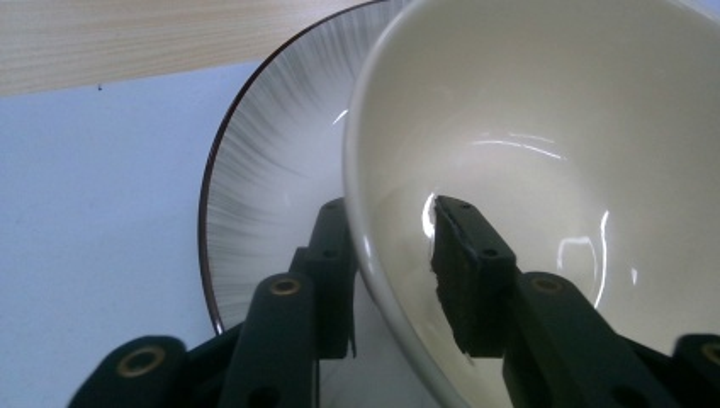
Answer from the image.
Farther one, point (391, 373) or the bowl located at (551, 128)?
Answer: The bowl located at (551, 128).
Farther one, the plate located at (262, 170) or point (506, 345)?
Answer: The plate located at (262, 170).
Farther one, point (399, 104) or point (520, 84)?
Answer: Point (520, 84).
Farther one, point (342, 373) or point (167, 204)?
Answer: Point (167, 204).
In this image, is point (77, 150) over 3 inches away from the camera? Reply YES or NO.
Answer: YES.
